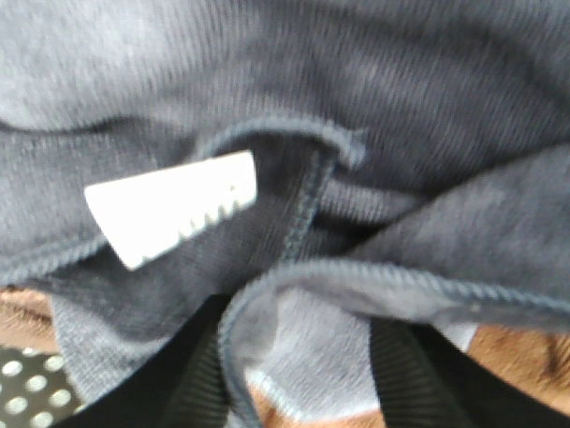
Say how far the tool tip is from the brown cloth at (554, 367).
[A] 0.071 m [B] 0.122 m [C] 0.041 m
A

